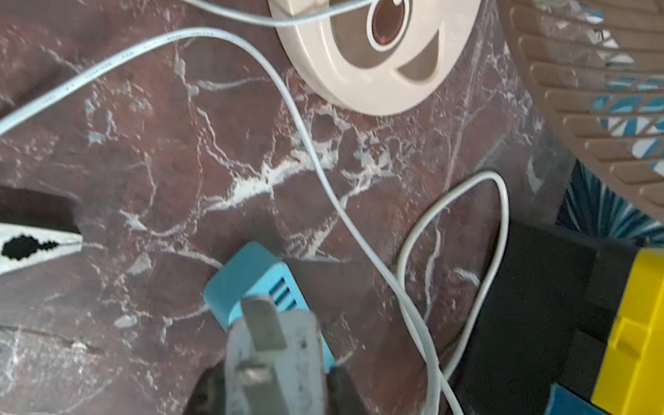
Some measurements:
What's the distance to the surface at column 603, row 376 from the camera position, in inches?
Maybe 19.3in.
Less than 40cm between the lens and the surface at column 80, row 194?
Yes
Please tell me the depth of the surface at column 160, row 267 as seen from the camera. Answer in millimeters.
The camera is 256mm from the surface at column 160, row 267.
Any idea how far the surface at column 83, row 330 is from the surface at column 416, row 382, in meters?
It's about 0.393m.
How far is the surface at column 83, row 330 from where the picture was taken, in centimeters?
23.4cm, roughly.
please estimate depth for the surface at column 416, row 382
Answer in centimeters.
Approximately 53.8cm.
